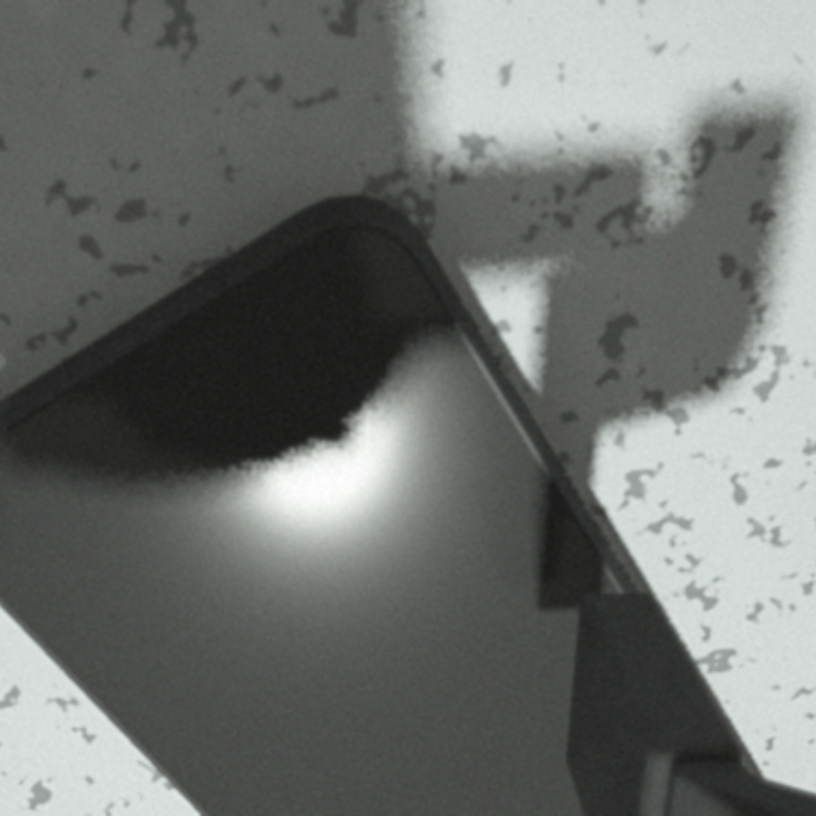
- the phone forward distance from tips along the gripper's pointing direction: 1.5 cm
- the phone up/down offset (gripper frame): 1.1 cm up
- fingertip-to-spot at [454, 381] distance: 4.3 cm
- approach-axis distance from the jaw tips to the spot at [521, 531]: 1.6 cm
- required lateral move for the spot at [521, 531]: Right
